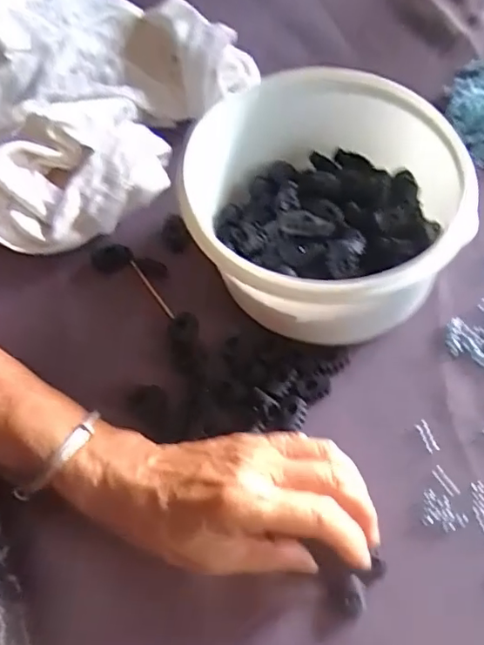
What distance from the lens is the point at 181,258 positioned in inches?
15.87

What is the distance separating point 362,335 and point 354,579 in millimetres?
148

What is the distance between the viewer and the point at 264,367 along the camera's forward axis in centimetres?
33.6

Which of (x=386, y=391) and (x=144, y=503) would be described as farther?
(x=386, y=391)

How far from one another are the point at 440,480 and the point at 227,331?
166 mm

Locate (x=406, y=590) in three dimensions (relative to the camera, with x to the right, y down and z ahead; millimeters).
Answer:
(89, 149, 255)

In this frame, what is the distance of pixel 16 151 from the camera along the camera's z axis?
39.8 cm

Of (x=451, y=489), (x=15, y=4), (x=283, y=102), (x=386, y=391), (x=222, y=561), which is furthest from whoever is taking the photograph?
(x=15, y=4)

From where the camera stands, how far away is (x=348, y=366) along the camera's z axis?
0.33 metres

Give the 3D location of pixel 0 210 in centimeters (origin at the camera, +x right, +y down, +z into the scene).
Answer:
(-14.4, -5.9, 40.5)

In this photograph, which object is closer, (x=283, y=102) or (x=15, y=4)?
(x=283, y=102)

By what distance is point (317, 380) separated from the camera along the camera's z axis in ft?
1.07

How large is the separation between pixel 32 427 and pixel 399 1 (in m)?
0.48

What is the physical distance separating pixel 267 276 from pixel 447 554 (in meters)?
0.18

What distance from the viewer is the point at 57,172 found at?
1.344 ft

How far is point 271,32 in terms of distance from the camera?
0.53m

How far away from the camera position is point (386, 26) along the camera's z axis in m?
0.51

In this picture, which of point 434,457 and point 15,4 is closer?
point 434,457

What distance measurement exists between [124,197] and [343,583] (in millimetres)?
290

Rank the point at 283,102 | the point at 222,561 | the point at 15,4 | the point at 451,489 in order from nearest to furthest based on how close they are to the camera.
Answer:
the point at 222,561
the point at 451,489
the point at 283,102
the point at 15,4

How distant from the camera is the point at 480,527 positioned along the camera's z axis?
267 mm

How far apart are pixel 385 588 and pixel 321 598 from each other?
35 mm

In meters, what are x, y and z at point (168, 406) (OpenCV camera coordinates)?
(-0.041, 0.057, 0.336)
